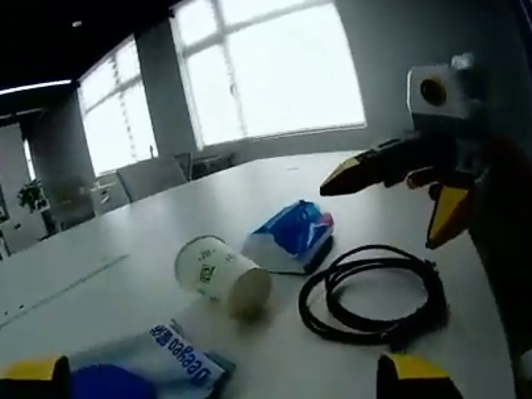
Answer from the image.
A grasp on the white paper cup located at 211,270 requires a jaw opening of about 1.9 inches.
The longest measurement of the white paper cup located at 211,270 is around 4.0 inches.
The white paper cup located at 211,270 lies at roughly 10.2 inches from the camera.
